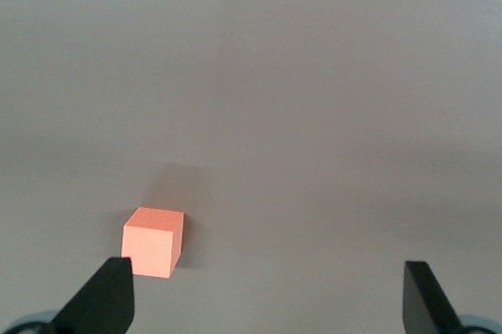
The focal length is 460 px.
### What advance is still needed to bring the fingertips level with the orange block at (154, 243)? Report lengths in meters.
about 0.378 meters

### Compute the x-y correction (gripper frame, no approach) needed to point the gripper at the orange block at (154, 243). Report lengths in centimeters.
16.6 centimeters to the left and 15.6 centimeters down

